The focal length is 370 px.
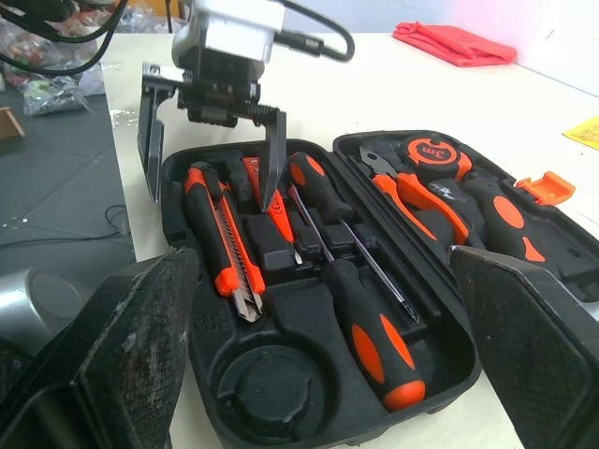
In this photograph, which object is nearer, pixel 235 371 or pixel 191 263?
pixel 191 263

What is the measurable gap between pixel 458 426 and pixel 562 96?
0.668 metres

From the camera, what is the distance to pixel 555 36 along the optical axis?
70.3 centimetres

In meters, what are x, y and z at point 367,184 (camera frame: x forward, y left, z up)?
(0.298, -0.056, 0.028)

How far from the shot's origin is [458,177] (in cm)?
34.3

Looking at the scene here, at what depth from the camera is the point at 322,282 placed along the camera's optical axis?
0.224 m

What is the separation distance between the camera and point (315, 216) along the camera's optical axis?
273mm

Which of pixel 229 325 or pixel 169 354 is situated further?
pixel 229 325

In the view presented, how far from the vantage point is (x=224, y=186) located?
0.296 m

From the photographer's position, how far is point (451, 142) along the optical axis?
0.383 m

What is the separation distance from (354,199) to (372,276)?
7.2 cm

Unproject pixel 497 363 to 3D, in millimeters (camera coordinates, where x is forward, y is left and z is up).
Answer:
(77, -42, -31)

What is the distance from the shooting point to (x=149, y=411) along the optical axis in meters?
0.065

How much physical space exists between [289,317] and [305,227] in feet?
0.253

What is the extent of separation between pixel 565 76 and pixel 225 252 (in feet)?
2.582

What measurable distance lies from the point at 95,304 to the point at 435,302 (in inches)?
7.62

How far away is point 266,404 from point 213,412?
0.025m

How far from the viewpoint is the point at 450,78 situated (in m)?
0.655

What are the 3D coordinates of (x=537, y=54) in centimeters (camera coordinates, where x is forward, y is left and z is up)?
(73.9, -48.5, 33.1)

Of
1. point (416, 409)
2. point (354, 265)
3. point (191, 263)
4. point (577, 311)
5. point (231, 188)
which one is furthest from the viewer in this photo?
point (231, 188)

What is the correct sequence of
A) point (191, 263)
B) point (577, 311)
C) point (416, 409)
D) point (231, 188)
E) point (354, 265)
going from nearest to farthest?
point (577, 311) → point (191, 263) → point (416, 409) → point (354, 265) → point (231, 188)

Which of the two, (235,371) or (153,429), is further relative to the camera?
(235,371)

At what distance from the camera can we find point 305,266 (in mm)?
240
